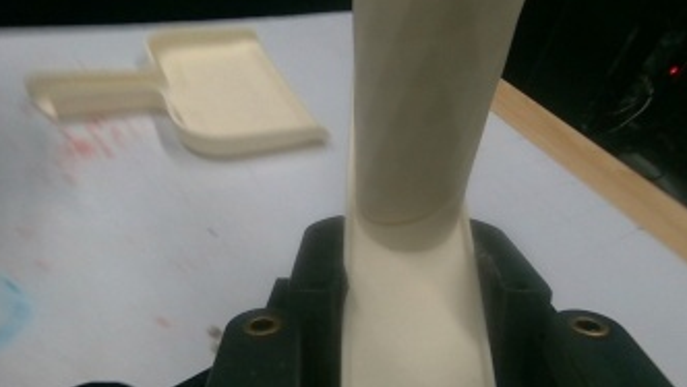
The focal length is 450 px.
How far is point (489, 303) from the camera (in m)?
0.085
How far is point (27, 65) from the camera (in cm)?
35.0
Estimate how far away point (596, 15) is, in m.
1.363
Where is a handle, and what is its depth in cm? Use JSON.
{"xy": [75, 92], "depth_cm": 30.1}
